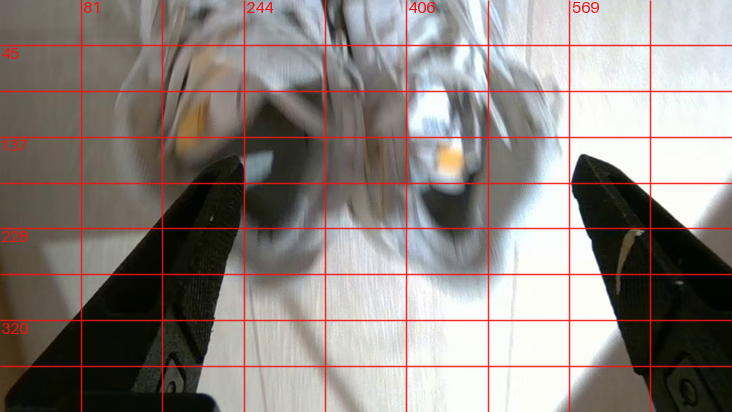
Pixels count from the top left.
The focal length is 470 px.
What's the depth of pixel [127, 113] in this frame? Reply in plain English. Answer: About 27.4 cm.
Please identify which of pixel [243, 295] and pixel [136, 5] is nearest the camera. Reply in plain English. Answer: Pixel [136, 5] is nearer the lens.
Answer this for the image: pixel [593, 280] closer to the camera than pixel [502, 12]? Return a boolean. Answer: False
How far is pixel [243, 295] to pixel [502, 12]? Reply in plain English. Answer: ~25.4 cm
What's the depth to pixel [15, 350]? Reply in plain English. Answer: Depth: 31.4 cm.
